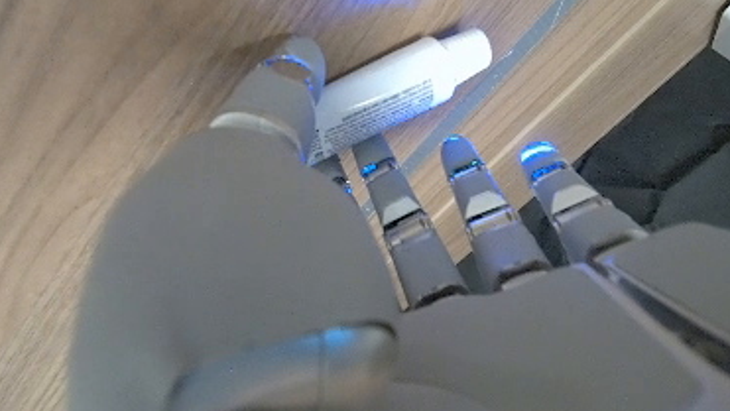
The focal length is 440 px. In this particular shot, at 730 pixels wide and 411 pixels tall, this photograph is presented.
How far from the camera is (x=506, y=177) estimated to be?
0.38m

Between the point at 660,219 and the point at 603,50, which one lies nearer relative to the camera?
the point at 603,50

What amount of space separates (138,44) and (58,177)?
4.9cm

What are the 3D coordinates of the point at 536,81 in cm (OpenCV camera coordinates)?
(10.1, -6.9, 26.8)

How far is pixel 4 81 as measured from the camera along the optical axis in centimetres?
9.7

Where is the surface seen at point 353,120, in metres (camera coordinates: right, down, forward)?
(-0.005, -0.029, 0.160)

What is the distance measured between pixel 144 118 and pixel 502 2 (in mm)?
151

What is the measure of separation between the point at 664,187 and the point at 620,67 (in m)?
0.23

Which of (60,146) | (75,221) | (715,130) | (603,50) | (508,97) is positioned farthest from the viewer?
(715,130)

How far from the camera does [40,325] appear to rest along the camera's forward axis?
0.17 meters

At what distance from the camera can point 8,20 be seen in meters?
0.09

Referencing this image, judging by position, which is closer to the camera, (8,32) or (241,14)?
(8,32)

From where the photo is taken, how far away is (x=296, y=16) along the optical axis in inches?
5.23

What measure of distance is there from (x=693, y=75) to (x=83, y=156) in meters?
0.58

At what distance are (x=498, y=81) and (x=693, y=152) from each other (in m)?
0.37

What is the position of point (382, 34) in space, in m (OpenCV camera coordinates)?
(0.006, -0.059, 0.162)

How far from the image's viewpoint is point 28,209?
5.05 inches

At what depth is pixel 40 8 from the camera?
91 mm

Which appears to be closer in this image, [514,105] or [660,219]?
[514,105]

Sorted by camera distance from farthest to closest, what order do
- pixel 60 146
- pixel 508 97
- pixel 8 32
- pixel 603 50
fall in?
pixel 603 50, pixel 508 97, pixel 60 146, pixel 8 32

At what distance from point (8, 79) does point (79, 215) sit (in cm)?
5.5

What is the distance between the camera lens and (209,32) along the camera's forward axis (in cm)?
11.9

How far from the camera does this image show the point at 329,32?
0.15m
